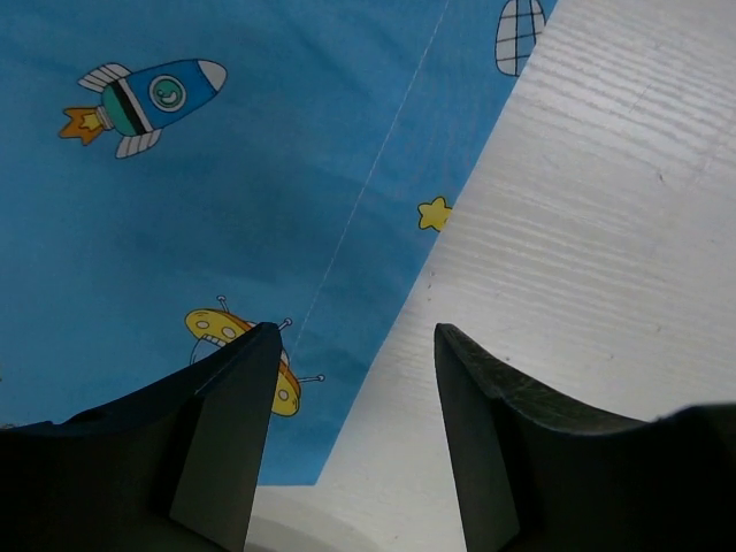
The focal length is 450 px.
(1) How far does the point at (x=317, y=352) lie from the point of view of this shot?
(a) 80.5 cm (b) 17.3 cm (c) 37.3 cm
Solution: (b)
(2) What's the depth of the point at (x=116, y=534) in this frame?
(a) 54.6 cm (b) 12.8 cm (c) 26.5 cm (d) 6.2 cm
Solution: (d)
(3) Given the point at (x=225, y=526) and the point at (x=446, y=398), return the one farther from the camera.
(a) the point at (x=446, y=398) (b) the point at (x=225, y=526)
Solution: (a)
(4) How far back from the lens is the point at (x=20, y=81)?
(a) 28.6 cm (b) 13.6 cm
Solution: (b)
(5) For this image, determine the depth of the point at (x=23, y=79).
(a) 9.5 cm (b) 13.6 cm
Solution: (b)
(6) Does the point at (x=84, y=158) fall at a range of less than 30 cm from the camera?
(a) No (b) Yes
Solution: (b)
